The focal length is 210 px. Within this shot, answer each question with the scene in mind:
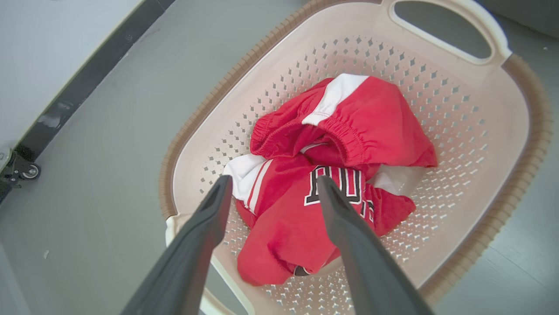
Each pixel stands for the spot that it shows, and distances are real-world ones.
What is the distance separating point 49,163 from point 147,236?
0.34m

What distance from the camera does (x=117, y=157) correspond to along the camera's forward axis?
0.42 m

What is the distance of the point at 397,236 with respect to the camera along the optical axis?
0.23 metres

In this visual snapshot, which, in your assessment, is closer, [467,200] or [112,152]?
[467,200]

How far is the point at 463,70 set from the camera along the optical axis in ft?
0.61

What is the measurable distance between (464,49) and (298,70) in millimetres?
163

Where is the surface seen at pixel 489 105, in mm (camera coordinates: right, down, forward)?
(187, -55, 179)

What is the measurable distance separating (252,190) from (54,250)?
457mm

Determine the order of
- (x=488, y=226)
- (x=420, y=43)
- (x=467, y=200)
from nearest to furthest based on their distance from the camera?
1. (x=488, y=226)
2. (x=467, y=200)
3. (x=420, y=43)

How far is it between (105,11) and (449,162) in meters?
0.67

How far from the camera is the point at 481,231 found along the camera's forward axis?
13.6 centimetres

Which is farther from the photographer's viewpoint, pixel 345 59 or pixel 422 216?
pixel 345 59

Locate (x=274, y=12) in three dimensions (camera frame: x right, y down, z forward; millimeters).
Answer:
(-10, -318, 429)

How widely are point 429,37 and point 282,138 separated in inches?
7.03

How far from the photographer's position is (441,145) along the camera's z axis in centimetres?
24.8

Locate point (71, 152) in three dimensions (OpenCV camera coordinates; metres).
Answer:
(-0.460, -0.031, 0.447)

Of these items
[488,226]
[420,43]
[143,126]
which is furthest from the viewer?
[143,126]

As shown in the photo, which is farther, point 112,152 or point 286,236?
point 112,152

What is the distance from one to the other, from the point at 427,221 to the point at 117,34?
0.67 meters

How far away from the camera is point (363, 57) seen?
253 mm

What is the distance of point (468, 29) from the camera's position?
0.16 metres

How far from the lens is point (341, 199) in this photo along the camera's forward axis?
0.278 feet

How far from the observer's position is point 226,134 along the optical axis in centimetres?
24.8
